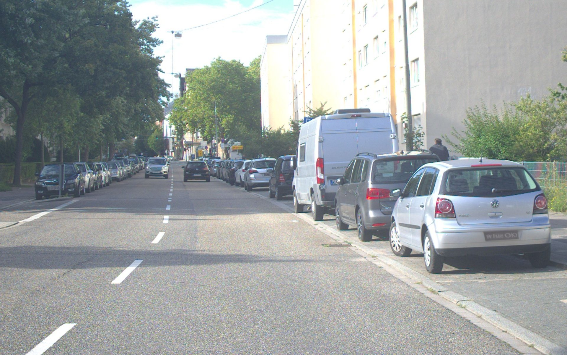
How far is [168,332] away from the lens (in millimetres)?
9002

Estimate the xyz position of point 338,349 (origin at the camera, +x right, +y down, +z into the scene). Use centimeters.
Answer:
(47, 142, 825)

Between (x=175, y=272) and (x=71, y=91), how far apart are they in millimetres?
50910

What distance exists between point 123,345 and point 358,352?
76.4 inches

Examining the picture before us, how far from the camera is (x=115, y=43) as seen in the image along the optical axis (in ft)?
184

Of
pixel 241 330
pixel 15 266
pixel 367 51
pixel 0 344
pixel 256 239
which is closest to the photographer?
pixel 0 344

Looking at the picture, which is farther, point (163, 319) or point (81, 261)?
point (81, 261)

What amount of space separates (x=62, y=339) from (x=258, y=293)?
3.39 metres

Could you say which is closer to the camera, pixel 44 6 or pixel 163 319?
pixel 163 319

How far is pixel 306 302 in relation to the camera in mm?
10922

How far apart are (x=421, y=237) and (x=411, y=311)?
3.81 m

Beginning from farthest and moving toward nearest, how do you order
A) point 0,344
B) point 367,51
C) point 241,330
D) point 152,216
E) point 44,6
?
point 367,51, point 44,6, point 152,216, point 241,330, point 0,344

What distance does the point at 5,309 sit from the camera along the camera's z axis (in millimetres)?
10179

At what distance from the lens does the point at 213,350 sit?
8.12 m

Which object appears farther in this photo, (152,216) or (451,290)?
(152,216)

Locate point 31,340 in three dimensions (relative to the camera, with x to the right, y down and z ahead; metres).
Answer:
(-2.09, 1.38, 8.44)

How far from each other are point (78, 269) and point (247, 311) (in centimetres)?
440

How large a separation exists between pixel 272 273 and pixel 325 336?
4794mm

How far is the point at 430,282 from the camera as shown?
12.5 meters

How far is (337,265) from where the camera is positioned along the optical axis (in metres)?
14.8

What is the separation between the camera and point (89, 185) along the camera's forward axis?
137ft

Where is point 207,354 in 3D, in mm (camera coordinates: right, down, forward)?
(-582, 1397, 7905)

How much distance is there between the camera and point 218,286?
12.0 m
